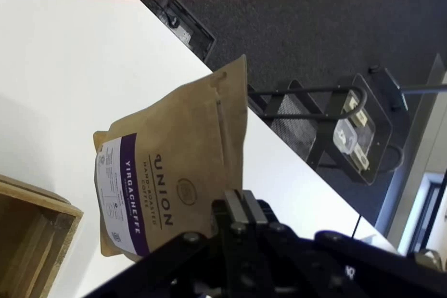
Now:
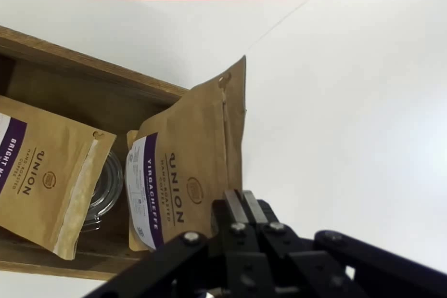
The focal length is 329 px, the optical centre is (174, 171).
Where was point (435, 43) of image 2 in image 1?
[255, 153]
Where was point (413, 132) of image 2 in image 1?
hidden
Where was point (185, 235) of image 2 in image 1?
on the gripper
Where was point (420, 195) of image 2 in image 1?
hidden
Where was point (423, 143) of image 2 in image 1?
hidden
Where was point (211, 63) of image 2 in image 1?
[73, 155]
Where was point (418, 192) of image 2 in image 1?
hidden
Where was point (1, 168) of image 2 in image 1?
out of view
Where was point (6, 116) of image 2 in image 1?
out of view
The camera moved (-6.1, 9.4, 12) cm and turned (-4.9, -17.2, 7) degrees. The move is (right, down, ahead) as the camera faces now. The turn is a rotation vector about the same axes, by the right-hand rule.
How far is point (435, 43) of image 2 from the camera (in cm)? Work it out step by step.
In image 1: (255, 153)
Lens distortion: small
With the camera's turn undone = (255, 153) rotated by (4.9, 17.2, -7) degrees = (368, 102)
Parallax in x = 368 − 435 = -67 px
Pixels from centre = 368 − 174 = 194 px
Depth = (focal length × move right − pixels from centre × move ahead) ÷ parallax = (329 × (-6.1) − 194 × 12) ÷ (-67) = (-2006.9 − 2328) ÷ (-67) = -4334.9 ÷ (-67) = 64.7 cm
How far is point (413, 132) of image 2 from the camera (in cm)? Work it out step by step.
In image 1: hidden, so can't triangulate
Depth by eye ≈ 66.6 cm
